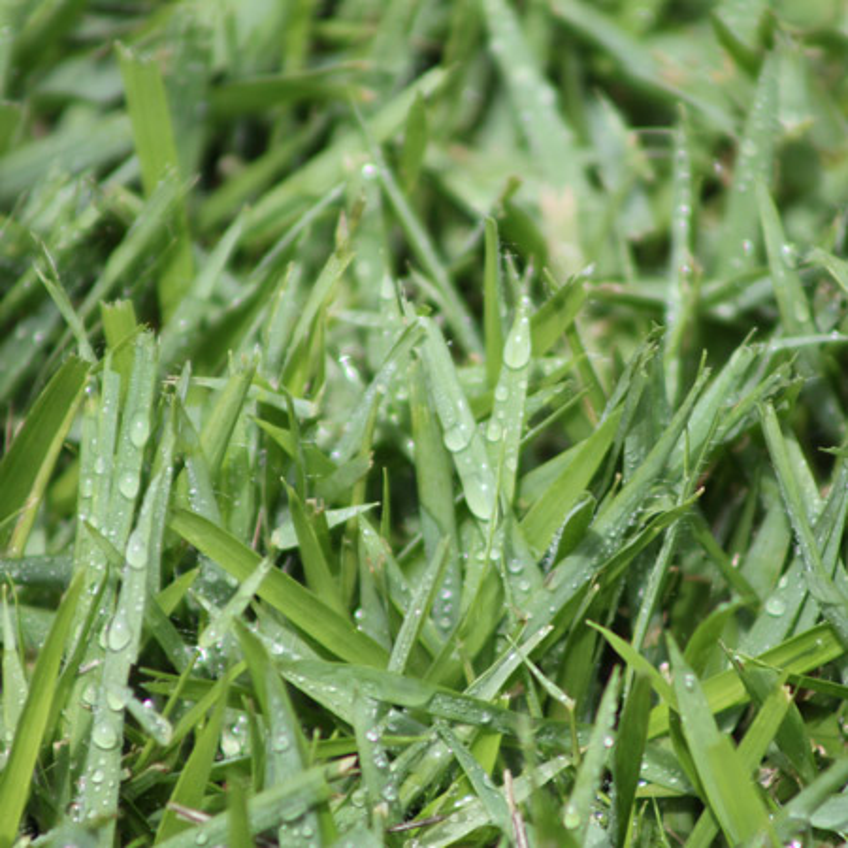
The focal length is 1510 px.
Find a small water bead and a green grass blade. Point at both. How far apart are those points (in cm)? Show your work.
Small water bead: at (519, 343), depth ≈ 16.4 cm
Green grass blade: at (279, 590), depth ≈ 15.3 cm
Gap across the image ≈ 3.6 cm
Depth gap = 16.4 − 15.3 = 1.1 cm
Total distance = √(gap across the image² + depth gap²) = √(3.6² + 1.1²) = 3.8 cm
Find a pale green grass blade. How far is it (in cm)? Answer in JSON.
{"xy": [157, 161], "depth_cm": 19.2}
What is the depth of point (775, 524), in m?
0.169
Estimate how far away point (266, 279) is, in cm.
18.7
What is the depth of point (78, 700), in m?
0.153
